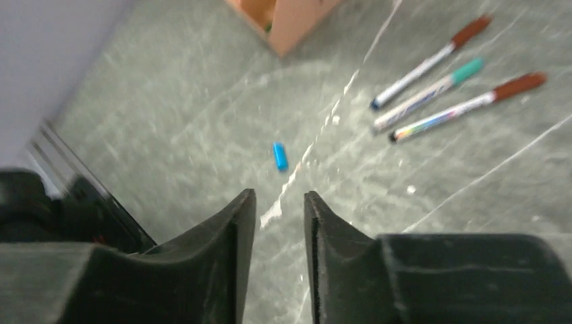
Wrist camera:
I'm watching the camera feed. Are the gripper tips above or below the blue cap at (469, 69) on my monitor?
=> The gripper tips appear below the blue cap at (469, 69) in the picture.
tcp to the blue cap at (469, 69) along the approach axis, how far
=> Around 0.170 meters forward.
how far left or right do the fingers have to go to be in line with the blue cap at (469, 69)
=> Something like 0.180 meters to the right.
